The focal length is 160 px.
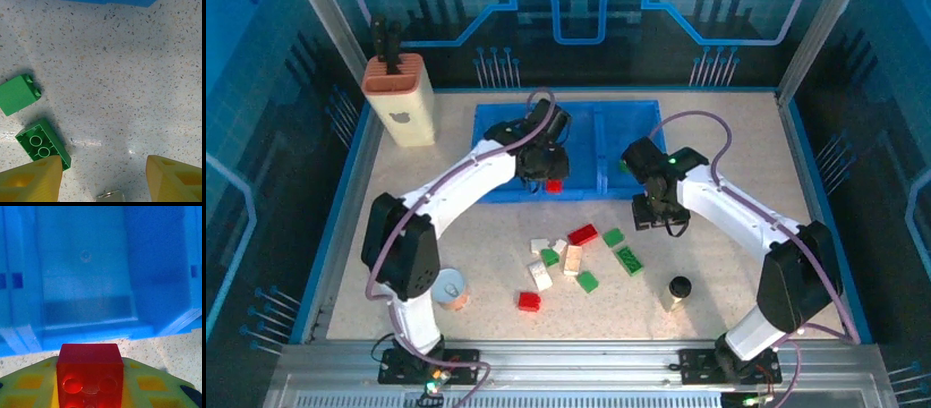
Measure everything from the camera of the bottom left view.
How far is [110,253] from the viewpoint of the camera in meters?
0.237

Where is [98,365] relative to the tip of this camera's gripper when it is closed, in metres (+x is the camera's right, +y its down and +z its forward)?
(0.005, -0.009, -0.021)

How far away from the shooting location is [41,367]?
0.241ft

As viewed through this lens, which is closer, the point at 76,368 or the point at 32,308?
the point at 76,368

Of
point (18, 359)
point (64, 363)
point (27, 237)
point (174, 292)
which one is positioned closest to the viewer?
point (64, 363)

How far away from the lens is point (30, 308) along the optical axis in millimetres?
118

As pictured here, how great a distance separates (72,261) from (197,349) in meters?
0.245

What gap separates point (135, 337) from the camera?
19.3cm

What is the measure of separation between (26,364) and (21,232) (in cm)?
17.2

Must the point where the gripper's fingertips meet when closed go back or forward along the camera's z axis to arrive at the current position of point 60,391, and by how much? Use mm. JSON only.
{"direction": "back", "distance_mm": 36}

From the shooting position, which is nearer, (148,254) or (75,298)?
(148,254)

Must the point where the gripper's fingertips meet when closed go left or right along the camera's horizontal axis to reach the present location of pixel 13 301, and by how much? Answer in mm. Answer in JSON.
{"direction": "left", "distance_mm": 53}

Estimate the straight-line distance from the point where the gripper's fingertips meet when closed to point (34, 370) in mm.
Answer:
33

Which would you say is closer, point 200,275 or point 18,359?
point 200,275

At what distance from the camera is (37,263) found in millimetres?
192

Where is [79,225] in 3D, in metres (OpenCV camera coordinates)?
(-0.031, -0.113, 0.225)

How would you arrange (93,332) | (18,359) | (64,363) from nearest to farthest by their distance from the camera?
(64,363) → (93,332) → (18,359)

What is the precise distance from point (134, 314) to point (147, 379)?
0.581 ft

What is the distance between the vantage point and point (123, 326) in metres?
0.194

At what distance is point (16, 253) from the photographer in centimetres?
10.7

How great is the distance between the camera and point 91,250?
230 millimetres

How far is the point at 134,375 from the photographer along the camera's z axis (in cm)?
7.1

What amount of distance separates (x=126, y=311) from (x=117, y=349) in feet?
0.538

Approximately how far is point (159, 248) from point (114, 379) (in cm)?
15.5

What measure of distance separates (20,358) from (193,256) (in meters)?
0.227

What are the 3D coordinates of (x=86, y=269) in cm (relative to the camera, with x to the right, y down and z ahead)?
(-2.1, -5.2, 22.8)

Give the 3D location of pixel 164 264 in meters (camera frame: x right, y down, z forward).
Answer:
(0.065, -0.043, 0.173)
